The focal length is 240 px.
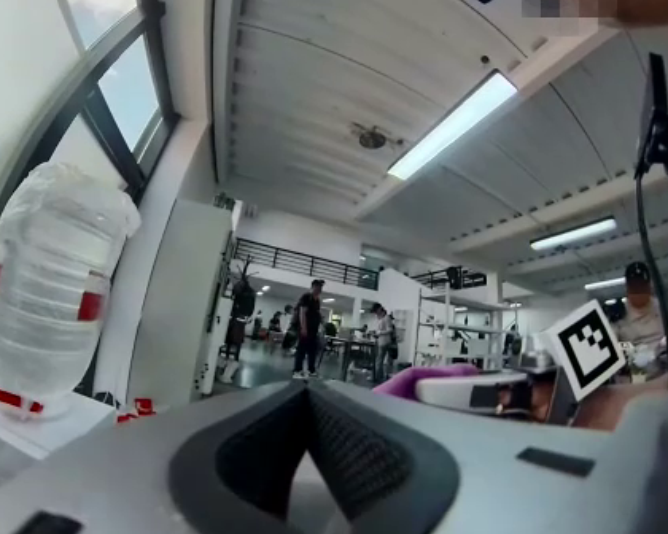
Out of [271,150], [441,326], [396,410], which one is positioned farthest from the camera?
[441,326]

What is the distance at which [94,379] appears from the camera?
1.004 metres

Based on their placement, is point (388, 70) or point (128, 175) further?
point (388, 70)

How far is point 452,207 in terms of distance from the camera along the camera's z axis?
3.100m

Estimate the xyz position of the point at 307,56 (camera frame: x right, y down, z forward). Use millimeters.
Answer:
(-148, -1494, 1368)

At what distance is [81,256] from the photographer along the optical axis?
29.0 cm

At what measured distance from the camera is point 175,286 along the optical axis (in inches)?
53.32

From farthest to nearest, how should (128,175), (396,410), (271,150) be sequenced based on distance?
1. (271,150)
2. (128,175)
3. (396,410)

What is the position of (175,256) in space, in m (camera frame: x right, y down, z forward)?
(-1.044, -0.069, 1.389)

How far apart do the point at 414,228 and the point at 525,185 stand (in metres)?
1.760

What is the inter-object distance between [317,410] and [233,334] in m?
3.296

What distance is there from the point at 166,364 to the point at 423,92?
103.70 inches

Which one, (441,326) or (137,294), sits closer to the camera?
(137,294)

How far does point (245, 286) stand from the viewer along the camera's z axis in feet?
10.453

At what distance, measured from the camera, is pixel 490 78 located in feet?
3.426

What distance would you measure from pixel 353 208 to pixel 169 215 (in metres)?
2.508

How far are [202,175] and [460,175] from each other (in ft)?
8.882

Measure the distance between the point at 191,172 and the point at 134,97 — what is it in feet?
2.350

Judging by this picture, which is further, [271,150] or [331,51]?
[271,150]

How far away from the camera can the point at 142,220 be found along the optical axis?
1.330 meters

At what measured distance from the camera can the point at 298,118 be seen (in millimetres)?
1968

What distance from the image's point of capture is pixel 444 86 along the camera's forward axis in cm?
147.2

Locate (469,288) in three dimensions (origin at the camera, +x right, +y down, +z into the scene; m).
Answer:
(2.680, 0.420, 4.471)
